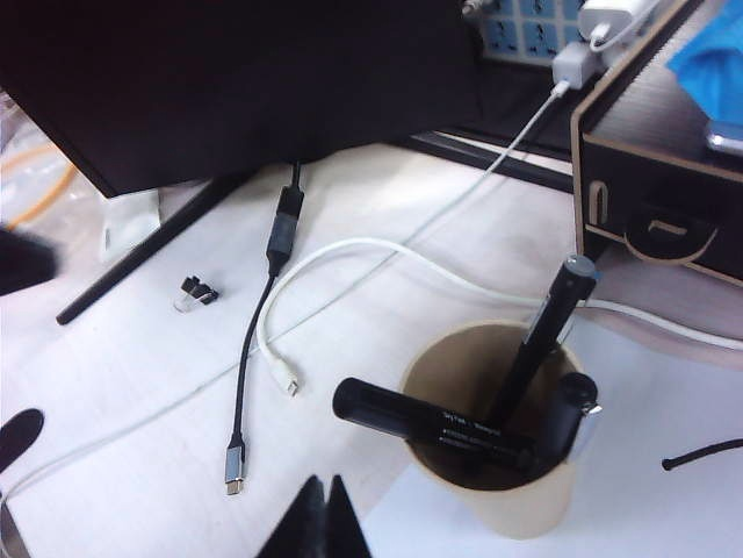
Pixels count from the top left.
To bring the tool in line with the marker near [437, 420], nudge it right.
Depth-wise, along the approach, the marker near [437, 420] lies in front of the fingers by 8.4 cm.
